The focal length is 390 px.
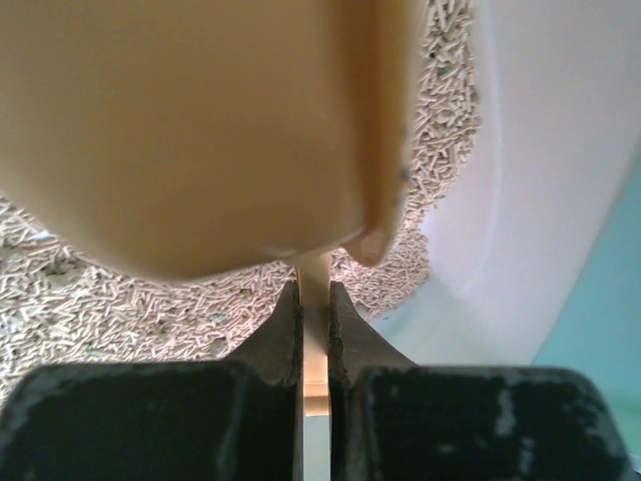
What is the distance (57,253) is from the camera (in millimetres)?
136

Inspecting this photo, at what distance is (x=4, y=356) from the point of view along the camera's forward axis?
148 mm

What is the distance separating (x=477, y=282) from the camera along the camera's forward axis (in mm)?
232

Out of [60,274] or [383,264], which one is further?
[383,264]

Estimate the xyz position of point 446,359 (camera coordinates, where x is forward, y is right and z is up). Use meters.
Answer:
(0.337, 0.106, -0.102)

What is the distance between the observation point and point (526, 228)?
0.163 meters

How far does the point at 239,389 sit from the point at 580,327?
0.593ft

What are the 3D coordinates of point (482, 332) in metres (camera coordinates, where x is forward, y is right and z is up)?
(0.268, 0.110, -0.063)

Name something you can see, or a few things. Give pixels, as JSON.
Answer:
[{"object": "yellow plastic scoop", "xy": [200, 130]}]

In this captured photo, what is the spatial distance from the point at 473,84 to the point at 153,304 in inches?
5.78

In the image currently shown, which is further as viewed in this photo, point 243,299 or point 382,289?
point 382,289

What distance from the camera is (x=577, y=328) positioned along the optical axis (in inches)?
6.72

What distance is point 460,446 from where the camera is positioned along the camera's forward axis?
0.031 m

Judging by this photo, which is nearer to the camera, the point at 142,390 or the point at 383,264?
the point at 142,390

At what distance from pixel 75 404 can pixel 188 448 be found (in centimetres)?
1.0

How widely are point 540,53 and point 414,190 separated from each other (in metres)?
0.064

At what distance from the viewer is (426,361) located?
1.182 feet

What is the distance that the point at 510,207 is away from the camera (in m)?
0.163
